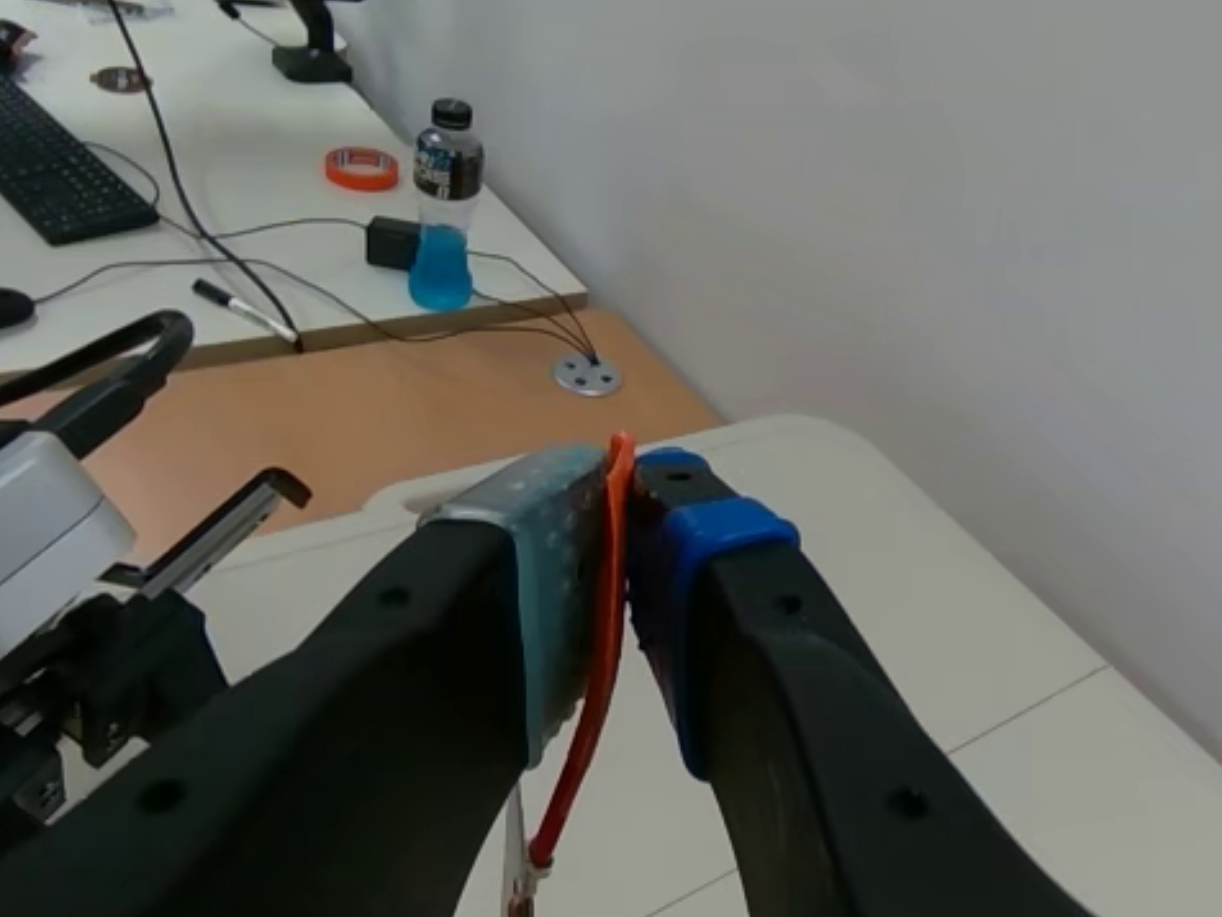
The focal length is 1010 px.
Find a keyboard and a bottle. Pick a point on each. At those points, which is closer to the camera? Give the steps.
Keyboard: at (26, 155), depth ≈ 112.6 cm
Bottle: at (450, 160), depth ≈ 99.6 cm
Compare the depths: 99.6 < 112.6
Answer: bottle
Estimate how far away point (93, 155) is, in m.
1.152
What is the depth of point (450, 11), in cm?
133.5
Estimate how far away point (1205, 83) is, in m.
0.595
